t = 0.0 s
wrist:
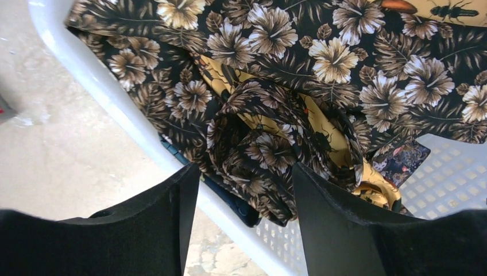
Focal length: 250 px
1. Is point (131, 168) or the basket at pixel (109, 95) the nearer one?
The nearer one is the basket at pixel (109, 95).
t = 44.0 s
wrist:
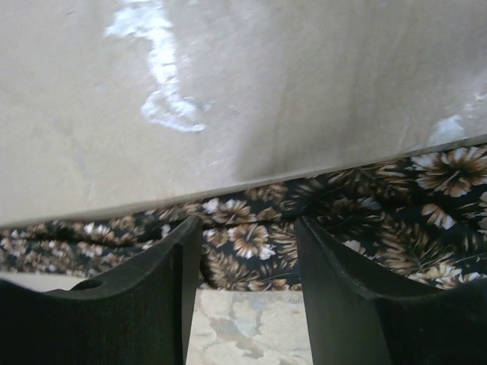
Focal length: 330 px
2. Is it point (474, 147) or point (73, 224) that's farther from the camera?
Point (73, 224) is further away.
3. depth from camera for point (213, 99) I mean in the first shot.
The camera is 17.5 cm from point (213, 99).
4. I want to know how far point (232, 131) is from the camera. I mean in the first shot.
Around 17.9 cm.
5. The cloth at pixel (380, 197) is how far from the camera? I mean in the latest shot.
Looks like 13.5 cm.
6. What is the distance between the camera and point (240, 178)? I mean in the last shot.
I'd estimate 16.0 cm.
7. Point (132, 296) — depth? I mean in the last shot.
Point (132, 296) sits about 6.3 cm away.
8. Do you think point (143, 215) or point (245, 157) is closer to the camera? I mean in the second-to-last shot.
point (143, 215)
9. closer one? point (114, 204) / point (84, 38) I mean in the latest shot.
Point (84, 38) is the nearer one.
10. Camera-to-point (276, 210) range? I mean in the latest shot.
Approximately 15.8 cm.
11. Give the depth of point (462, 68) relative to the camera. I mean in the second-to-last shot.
It's 14.0 cm away.
